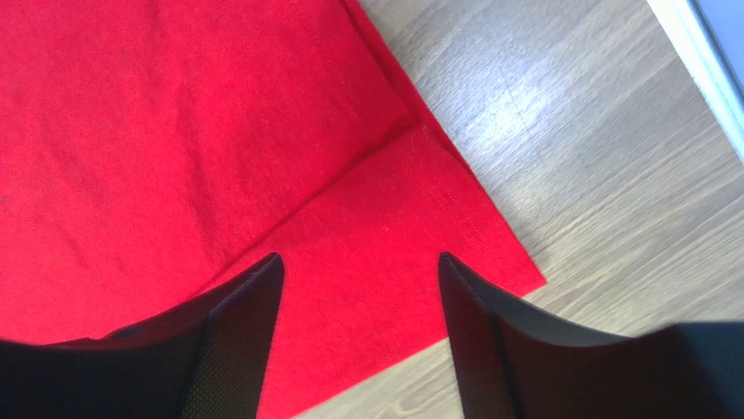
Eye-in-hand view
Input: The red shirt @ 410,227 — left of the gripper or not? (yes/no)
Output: no
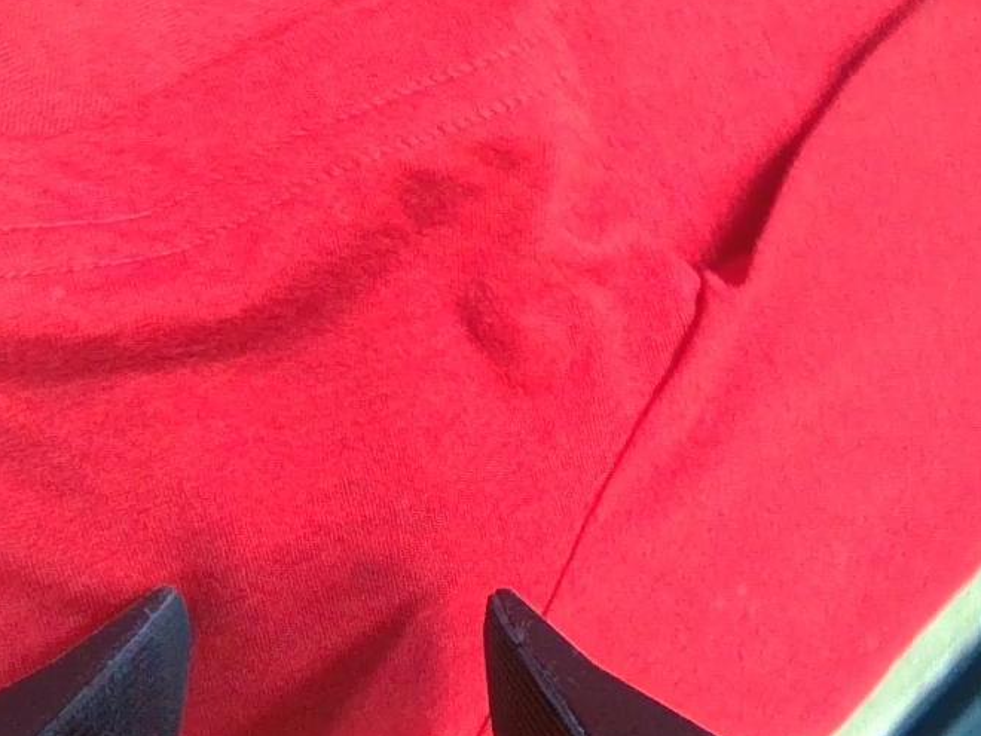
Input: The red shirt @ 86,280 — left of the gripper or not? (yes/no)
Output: yes
